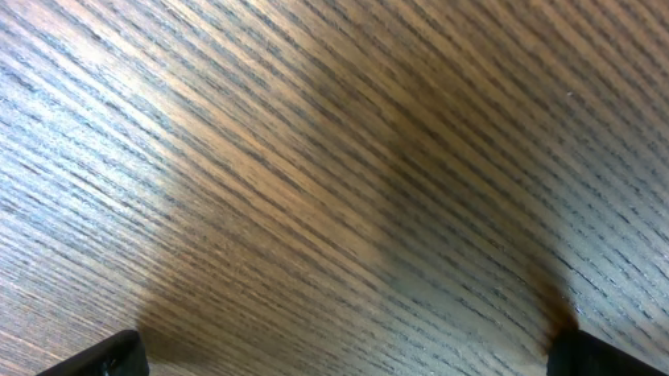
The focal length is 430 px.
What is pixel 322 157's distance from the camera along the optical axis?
3.18 inches

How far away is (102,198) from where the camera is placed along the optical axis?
8.8 centimetres

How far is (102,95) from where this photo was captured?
0.079 metres

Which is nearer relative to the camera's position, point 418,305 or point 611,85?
point 611,85

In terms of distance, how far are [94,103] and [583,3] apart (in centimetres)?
8.6

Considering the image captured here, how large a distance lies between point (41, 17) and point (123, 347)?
0.063 metres

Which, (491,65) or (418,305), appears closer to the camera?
(491,65)

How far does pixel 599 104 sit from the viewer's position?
0.073m

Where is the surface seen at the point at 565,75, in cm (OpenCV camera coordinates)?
(4.0, -1.9, 7.2)

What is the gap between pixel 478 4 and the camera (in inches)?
2.70

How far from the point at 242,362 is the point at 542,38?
93mm

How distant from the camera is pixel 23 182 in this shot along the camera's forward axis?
8.7cm

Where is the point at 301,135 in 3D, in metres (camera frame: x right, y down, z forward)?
(-0.006, -0.010, 0.079)

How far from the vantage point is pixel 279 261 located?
9.1cm

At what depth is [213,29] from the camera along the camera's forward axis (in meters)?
0.073

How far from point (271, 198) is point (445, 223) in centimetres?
3.5

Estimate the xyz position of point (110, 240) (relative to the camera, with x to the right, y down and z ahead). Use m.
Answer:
(-0.047, 0.011, 0.091)

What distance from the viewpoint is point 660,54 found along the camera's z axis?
0.228 feet

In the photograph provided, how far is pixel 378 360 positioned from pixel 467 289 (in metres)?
0.028
